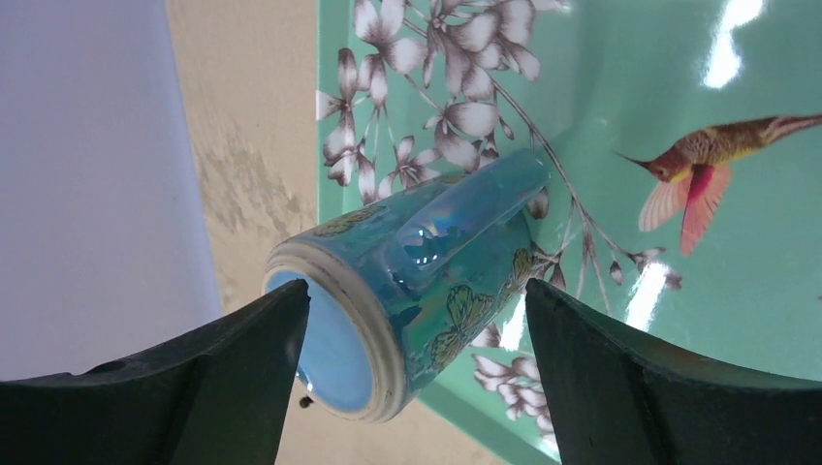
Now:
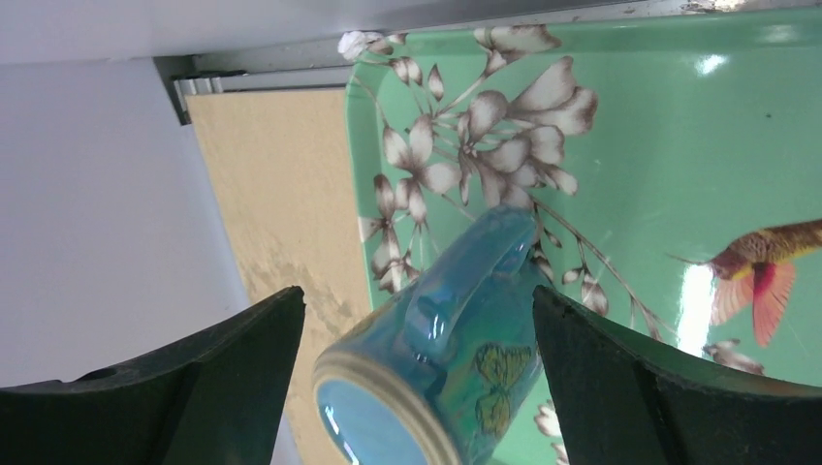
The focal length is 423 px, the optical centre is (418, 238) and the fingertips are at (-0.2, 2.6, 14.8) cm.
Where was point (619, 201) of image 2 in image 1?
[577, 90]
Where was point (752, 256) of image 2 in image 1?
[694, 156]
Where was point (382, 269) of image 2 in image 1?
[334, 156]
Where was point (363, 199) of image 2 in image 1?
[325, 74]
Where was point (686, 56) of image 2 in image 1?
out of view
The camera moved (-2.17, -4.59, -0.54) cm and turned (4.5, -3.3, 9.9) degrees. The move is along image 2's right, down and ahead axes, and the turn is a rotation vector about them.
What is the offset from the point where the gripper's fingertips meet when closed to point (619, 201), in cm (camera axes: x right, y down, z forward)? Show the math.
In image 1: (577, 90)
Lens distortion: small
Without the rotation = (577, 90) rotated by (-4.5, 3.3, -9.9) degrees = (576, 97)
Shift in y = 97 - 201 = -104 px
Pixels from centre = 97 - 238 = -141 px
Depth = (focal length · move down - pixels from centre · move ahead) / shift = (423 · (-4.59) - (-141) · (-0.54)) / (-104) = (-1941.57 - 76.14) / (-104) = -2017.71 / (-104) = 19.4 cm
Right of the camera = (x - centre x) · depth / focal length = (619 - 418) · 19.4 / 423 = 9.2 cm
Down from the camera = (y - centre y) · depth / focal length = (201 - 238) · 19.4 / 423 = -1.7 cm
Offset = (right, down, depth) - fingertips = (9.2, -1.7, 19.4) - (-0.2, 2.6, 14.8) = (9.4, -4.3, 4.6) cm
Between the fingers? no
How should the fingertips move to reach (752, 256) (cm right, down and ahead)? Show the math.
In image 1: (694, 156)
Lens distortion: small
Without the rotation = (694, 156) rotated by (-4.5, 3.3, -9.9) degrees = (709, 138)
Shift in y = 138 - 256 = -118 px
Pixels from centre = 138 - 238 = -100 px
Depth = (focal length · move down - pixels from centre · move ahead) / shift = (423 · (-4.59) - (-100) · (-0.54)) / (-118) = (-1941.57 - 54) / (-118) = -1995.57 / (-118) = 16.9 cm
Right of the camera ≈ 13.6 cm
Down from the camera ≈ 0.7 cm
Offset = (right, down, depth) - fingertips = (13.6, 0.7, 16.9) - (-0.2, 2.6, 14.8) = (13.8, -1.9, 2.1) cm
Between the fingers? no
